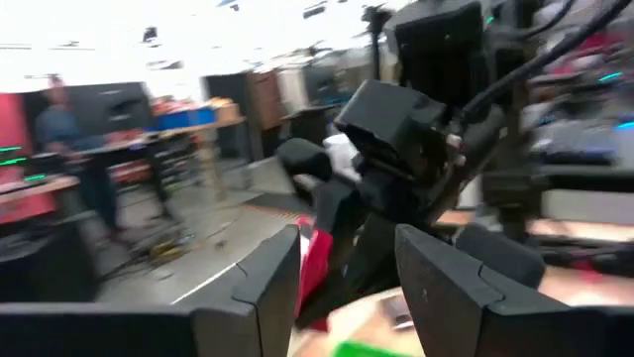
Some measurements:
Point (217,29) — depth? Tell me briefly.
Approximately 480 cm.

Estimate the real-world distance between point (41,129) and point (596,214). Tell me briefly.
Estimated: 338 cm.

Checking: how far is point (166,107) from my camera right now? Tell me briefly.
Depth: 370 cm.

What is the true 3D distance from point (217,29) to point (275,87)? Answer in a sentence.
They're about 120 cm apart.

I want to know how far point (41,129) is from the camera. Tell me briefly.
Roughly 251 cm.

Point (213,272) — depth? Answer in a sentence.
I'd say 249 cm.

